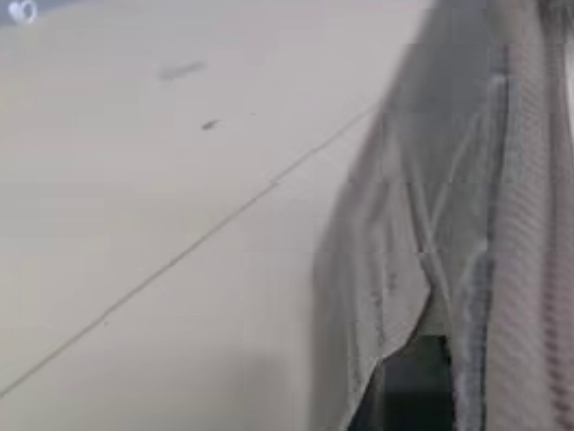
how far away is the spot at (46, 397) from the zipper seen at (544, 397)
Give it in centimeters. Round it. about 23 centimeters
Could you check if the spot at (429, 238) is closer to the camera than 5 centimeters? no
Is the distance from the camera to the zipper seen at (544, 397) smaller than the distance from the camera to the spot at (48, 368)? yes
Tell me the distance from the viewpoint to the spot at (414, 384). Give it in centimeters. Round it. about 7 centimeters
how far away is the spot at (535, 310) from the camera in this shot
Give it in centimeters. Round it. about 6 centimeters
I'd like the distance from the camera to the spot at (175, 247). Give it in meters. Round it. about 0.35 meters
